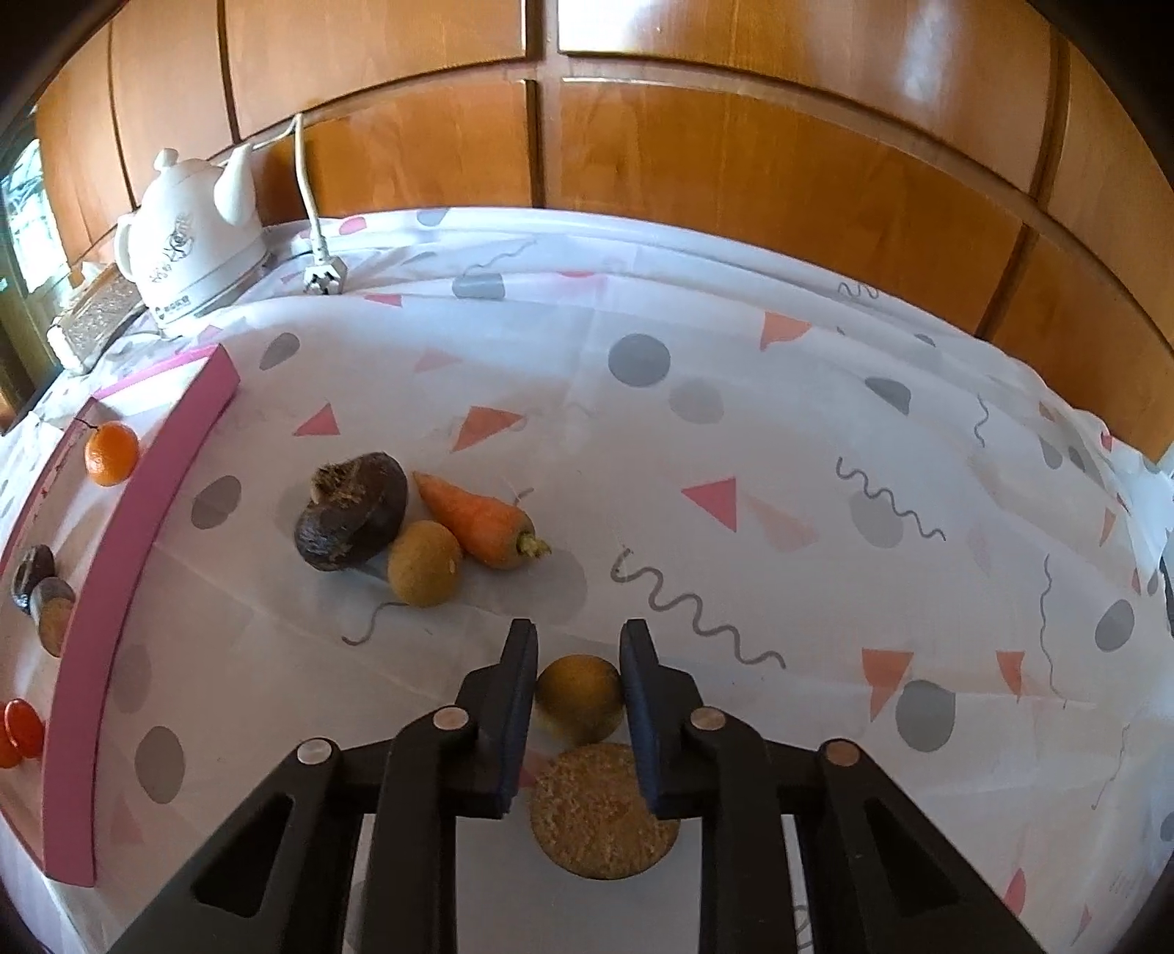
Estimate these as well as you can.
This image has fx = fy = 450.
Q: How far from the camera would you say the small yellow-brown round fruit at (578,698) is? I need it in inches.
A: Along the camera's viewing axis, the small yellow-brown round fruit at (578,698) is 4.2 inches out.
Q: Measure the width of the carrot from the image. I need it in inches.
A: The carrot is roughly 0.8 inches across.
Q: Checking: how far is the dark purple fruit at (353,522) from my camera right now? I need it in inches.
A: The photo places the dark purple fruit at (353,522) at a depth of 4.9 inches.
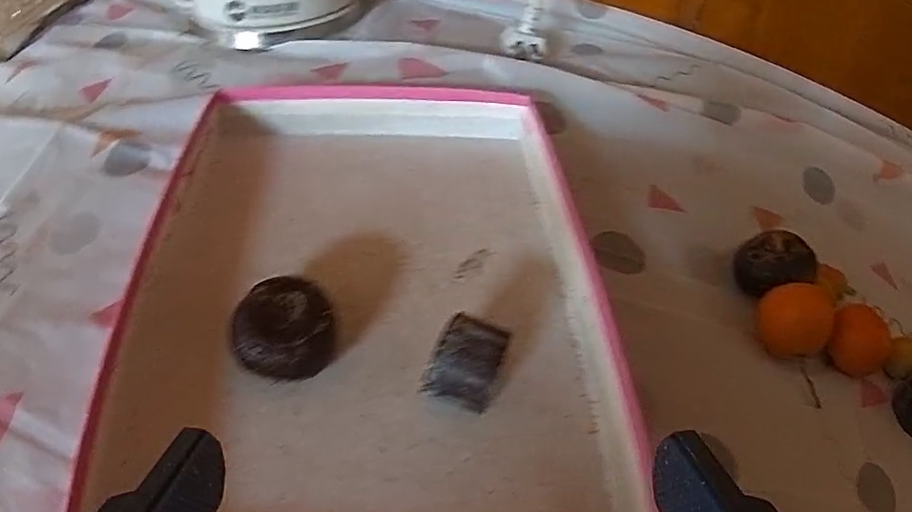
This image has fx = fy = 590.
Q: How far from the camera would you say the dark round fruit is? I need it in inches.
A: Along the camera's viewing axis, the dark round fruit is 8.3 inches out.
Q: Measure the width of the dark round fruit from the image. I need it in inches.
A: The dark round fruit is roughly 1.6 inches across.
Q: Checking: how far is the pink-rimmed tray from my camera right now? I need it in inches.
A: The photo places the pink-rimmed tray at a depth of 11.3 inches.
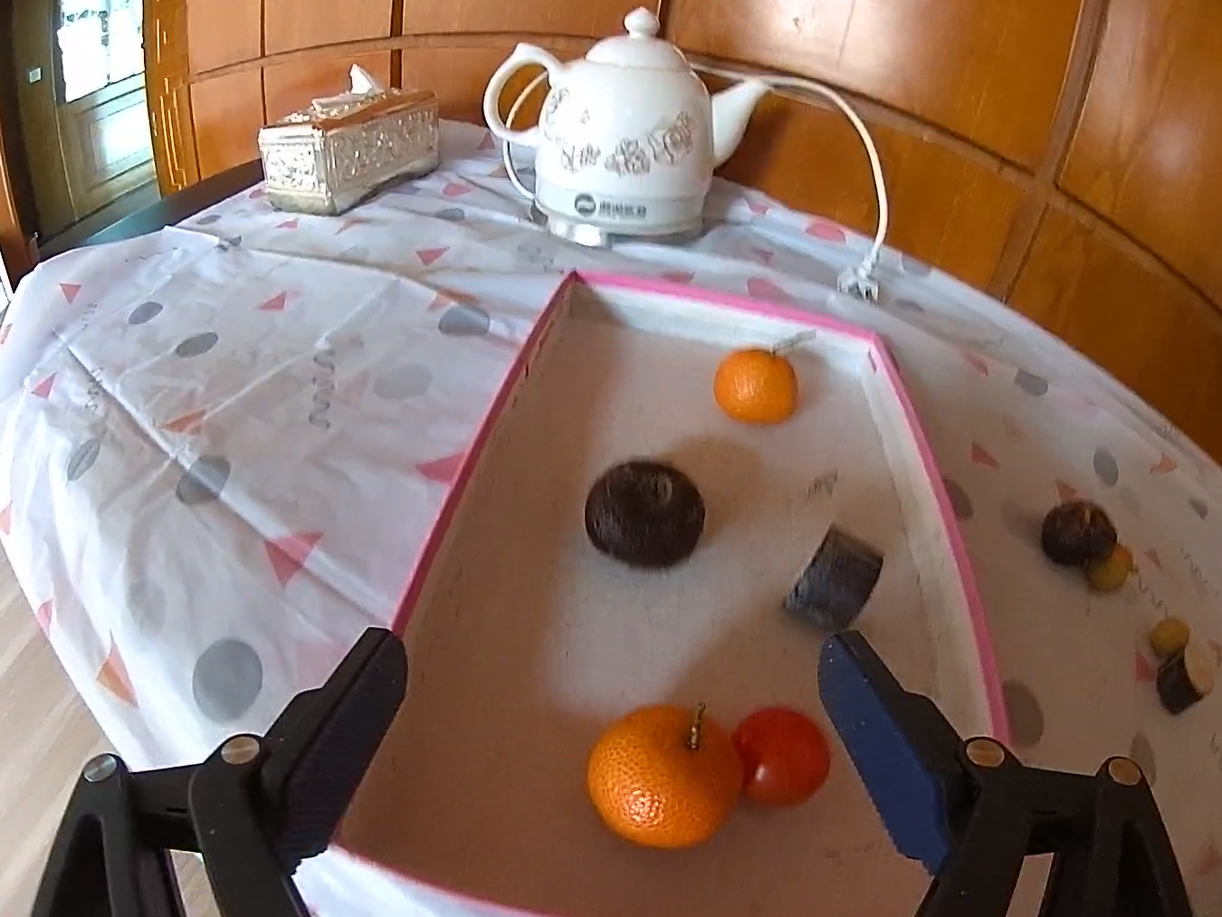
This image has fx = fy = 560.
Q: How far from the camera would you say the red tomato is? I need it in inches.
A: Along the camera's viewing axis, the red tomato is 5.1 inches out.
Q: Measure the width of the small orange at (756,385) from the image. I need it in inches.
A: The small orange at (756,385) is roughly 1.6 inches across.
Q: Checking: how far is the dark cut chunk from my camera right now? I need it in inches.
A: The photo places the dark cut chunk at a depth of 6.7 inches.
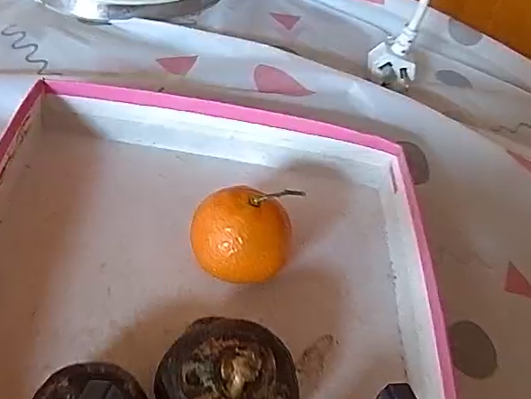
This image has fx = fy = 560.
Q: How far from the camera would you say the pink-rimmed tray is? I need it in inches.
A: Along the camera's viewing axis, the pink-rimmed tray is 9.2 inches out.
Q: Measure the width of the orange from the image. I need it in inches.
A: The orange is roughly 1.6 inches across.
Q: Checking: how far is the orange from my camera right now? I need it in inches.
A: The photo places the orange at a depth of 8.3 inches.
